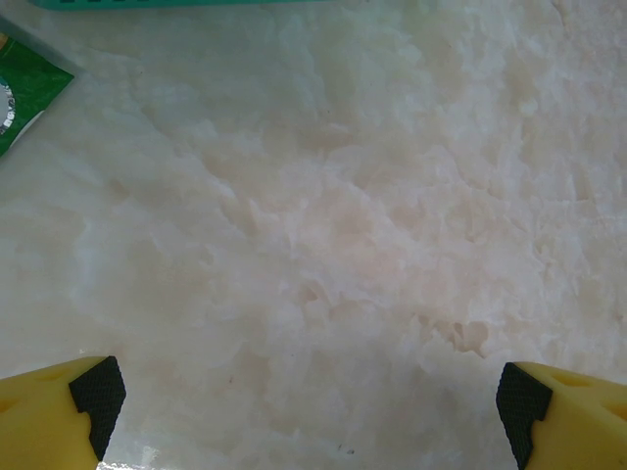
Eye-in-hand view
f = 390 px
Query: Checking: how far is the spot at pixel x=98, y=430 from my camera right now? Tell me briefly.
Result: Maybe 8.6 centimeters.
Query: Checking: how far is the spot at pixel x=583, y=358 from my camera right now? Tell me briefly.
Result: Maybe 36.8 centimeters.
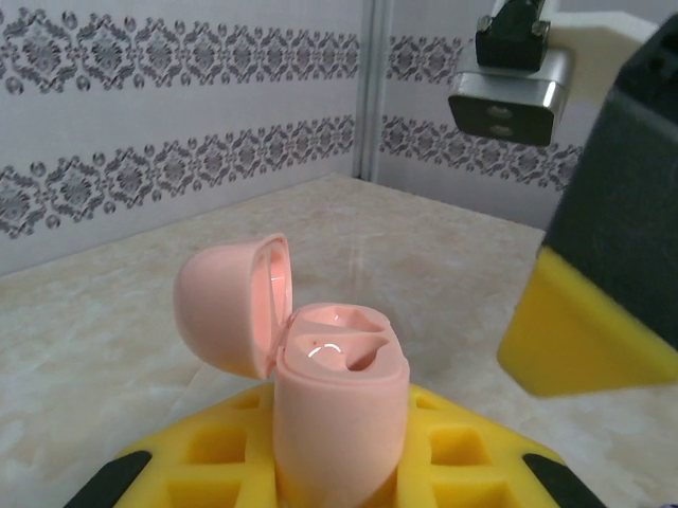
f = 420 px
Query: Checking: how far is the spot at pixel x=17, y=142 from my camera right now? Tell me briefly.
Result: Maybe 39.1 centimeters.
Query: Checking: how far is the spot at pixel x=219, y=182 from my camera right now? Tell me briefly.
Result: Maybe 58.8 centimeters.
